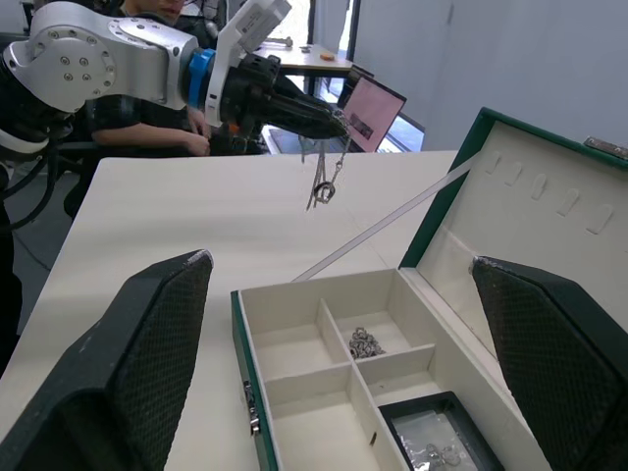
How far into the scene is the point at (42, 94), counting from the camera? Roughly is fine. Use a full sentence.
The camera sees the point at (42, 94) at a depth of 11 inches.
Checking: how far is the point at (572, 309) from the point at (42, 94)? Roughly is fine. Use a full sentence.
The vector from the point at (572, 309) to the point at (42, 94) has a length of 13 inches.
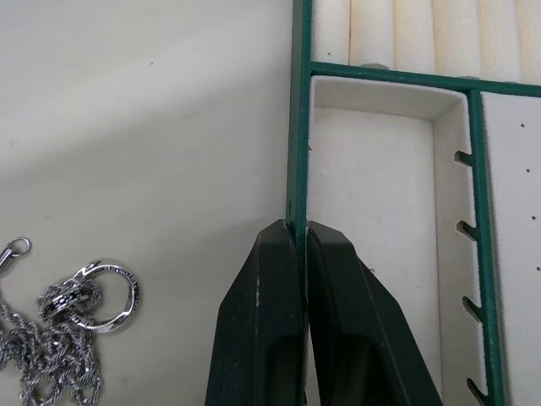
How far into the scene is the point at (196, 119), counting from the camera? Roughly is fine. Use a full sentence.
The camera sees the point at (196, 119) at a depth of 5 inches.
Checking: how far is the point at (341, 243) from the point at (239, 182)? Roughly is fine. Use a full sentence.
The vector from the point at (341, 243) to the point at (239, 182) has a length of 2 inches.
